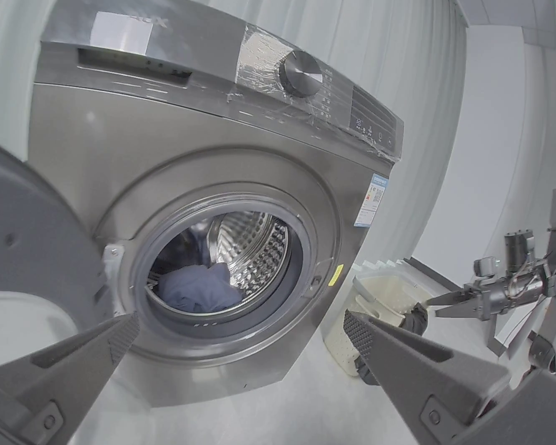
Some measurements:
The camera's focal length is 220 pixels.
Tell me which of the spot at column 339, row 261 and the spot at column 411, row 112 is more distant from the lens.
The spot at column 411, row 112.
Is the spot at column 296, row 66 less than 0.1m away from where the picture was taken? (Y/N)
N.
what depth is the spot at column 172, row 373 at
(Unit: meters)
Around 0.375m.
how far is the spot at column 373, row 188 from the spot at column 426, row 170 in real life
(Unit: meters)
Around 1.744m.
In this picture, how far from the camera is the spot at column 373, row 188? (Unit: meters)
Around 0.422m.
Give me the depth of the spot at column 426, row 170. (Unit: meters)
Around 1.710m.
What's the distance to the spot at column 417, row 100 from the camera position? (Unit: meters)
Around 1.272m.
Between the spot at column 172, row 373 and the spot at column 296, row 66, how far is it? (Unit: meters)
Around 0.590m.
